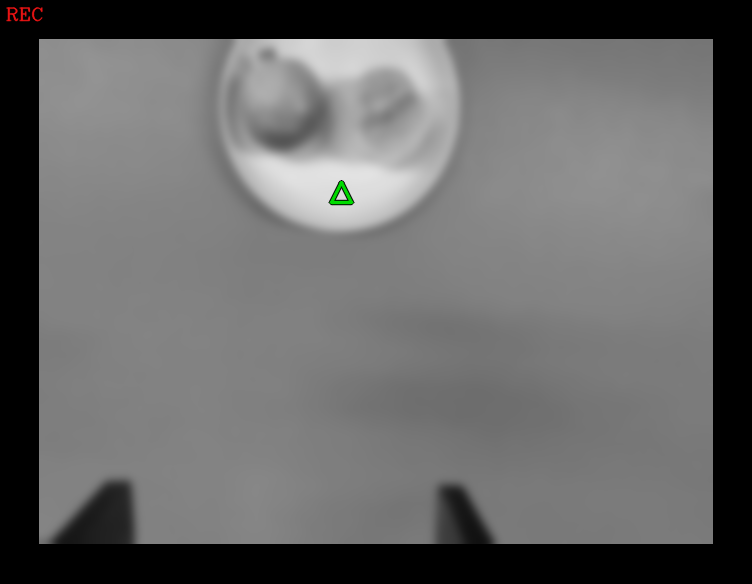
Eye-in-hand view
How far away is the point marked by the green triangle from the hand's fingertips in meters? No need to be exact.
Around 0.40 m

